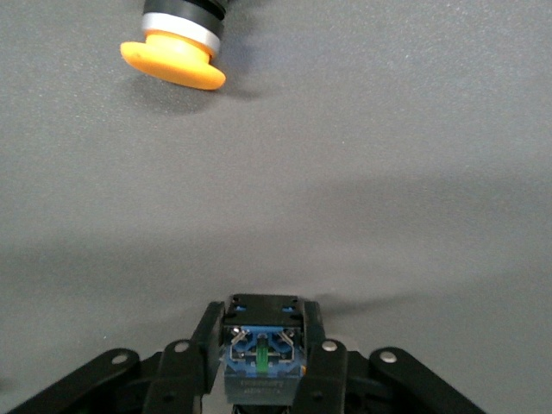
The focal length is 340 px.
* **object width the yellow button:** 1.7 cm
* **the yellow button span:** 3.6 cm
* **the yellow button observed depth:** 11.6 cm
